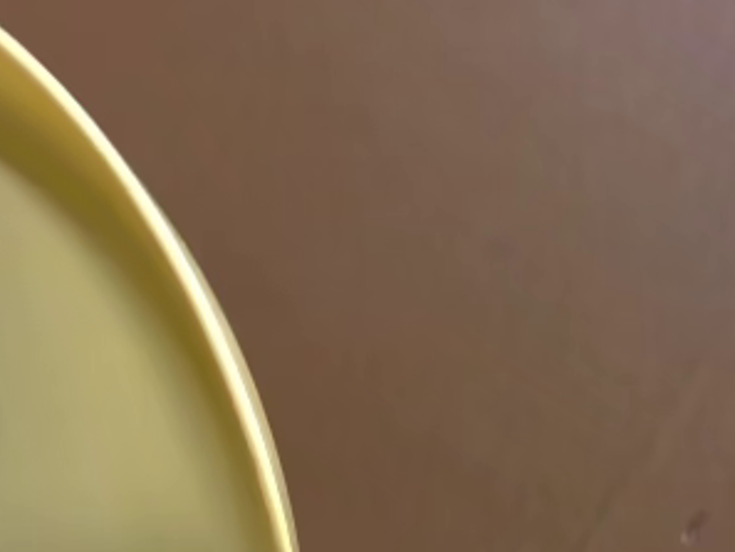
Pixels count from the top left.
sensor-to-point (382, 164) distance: 469 mm
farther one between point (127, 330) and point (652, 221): point (652, 221)
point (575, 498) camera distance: 465 mm
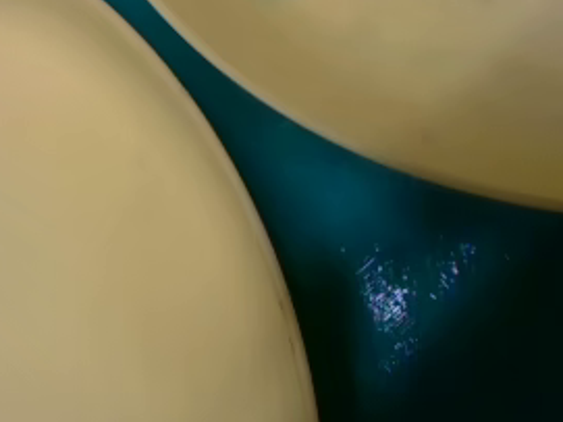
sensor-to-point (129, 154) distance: 115 mm
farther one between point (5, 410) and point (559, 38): point (5, 410)
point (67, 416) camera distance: 118 mm
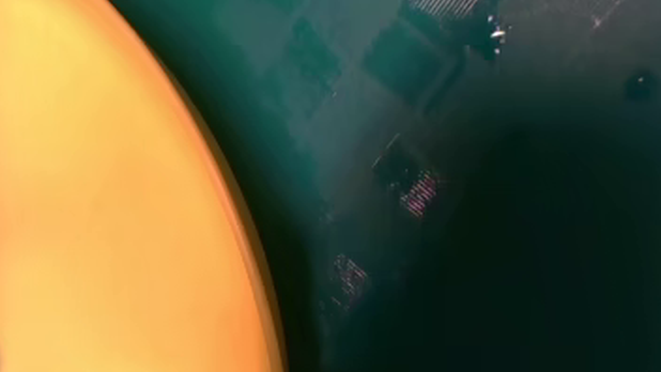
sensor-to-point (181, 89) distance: 105 mm
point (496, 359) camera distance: 96 mm
